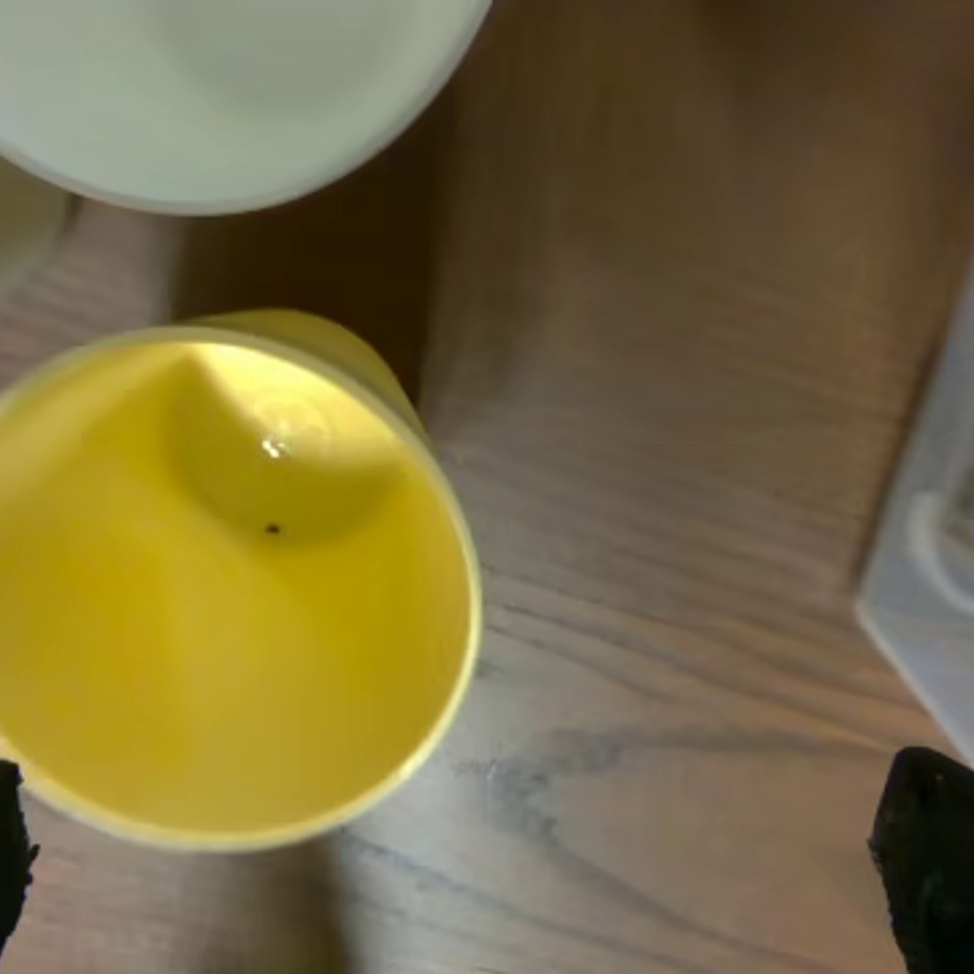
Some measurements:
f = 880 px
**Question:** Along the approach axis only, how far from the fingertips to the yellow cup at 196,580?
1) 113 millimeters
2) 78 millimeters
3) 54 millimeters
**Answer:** 2

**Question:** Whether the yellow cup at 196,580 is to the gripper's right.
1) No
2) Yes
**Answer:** 1

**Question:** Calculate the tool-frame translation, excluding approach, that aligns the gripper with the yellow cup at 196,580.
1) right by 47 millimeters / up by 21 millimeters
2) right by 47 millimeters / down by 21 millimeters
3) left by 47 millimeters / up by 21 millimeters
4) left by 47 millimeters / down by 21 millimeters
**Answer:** 4

